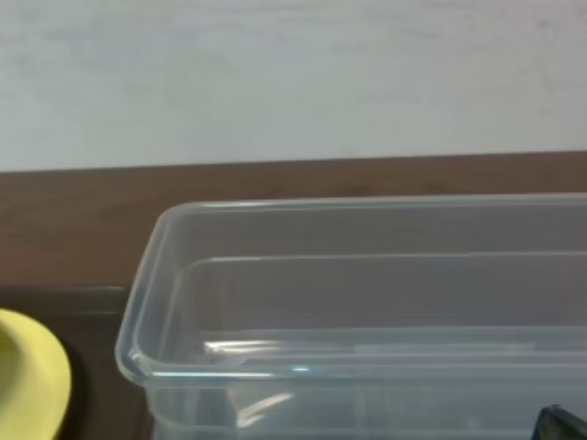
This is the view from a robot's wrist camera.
Q1. How far into the scene is the point at (207, 410), counting from the camera (inches)?
A1. 8.5 inches

Q2. From the camera's point of view, is the point at (441, 296) or the point at (127, 88) farther away?
A2. The point at (127, 88)

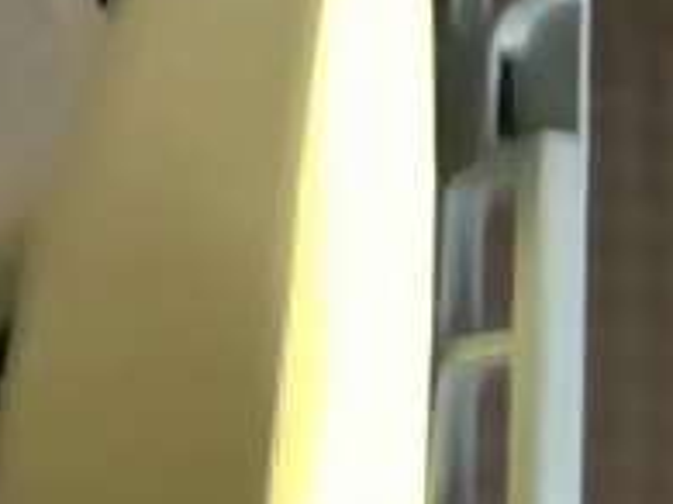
Q3. How far into the scene is the point at (29, 181), counting from the camera (inches)?
A3. 6.5 inches

Q4. From the camera's point of view, is the point at (12, 281) or the point at (453, 388) farther away?
A4. The point at (453, 388)

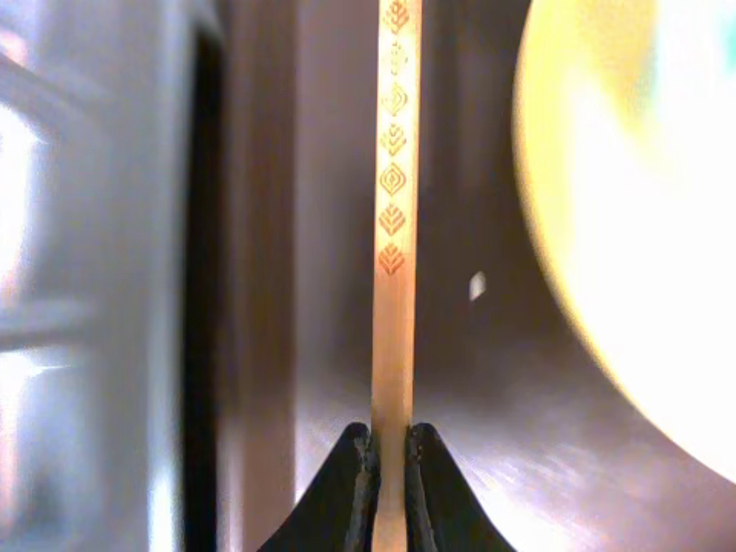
Q5. How far into the scene is the point at (600, 239), counting from the camera (inches)?
A5. 4.4 inches

Q6. From the camera's point of view, is the point at (298, 359) or the point at (384, 220) farther away?
A6. The point at (298, 359)

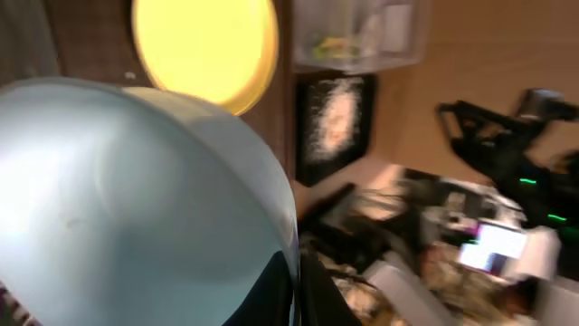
Q7. How far into the scene is the point at (290, 263), counting from the camera (inches)?
A7. 3.0 inches

Q8. From the camera's point of view, is the point at (344, 214) or the point at (52, 254) farther away?
A8. The point at (344, 214)

